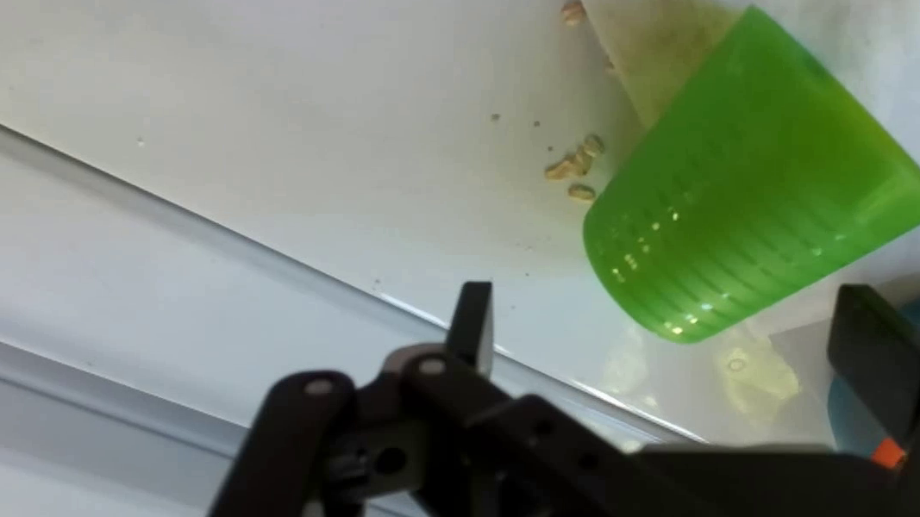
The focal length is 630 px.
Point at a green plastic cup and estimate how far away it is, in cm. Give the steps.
Location: (767, 185)
Edges: (635, 320), (856, 99)
Apparent size = √((856 - 635)² + (320 - 99)²) = 313 px
True size ≈ 8.4 cm
Distance from the camera = focal length × true size / apparent size = 630 × 8.4 / 313 = 16.9 cm
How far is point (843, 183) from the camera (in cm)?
14.9
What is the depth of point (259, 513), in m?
0.081
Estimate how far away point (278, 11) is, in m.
0.196
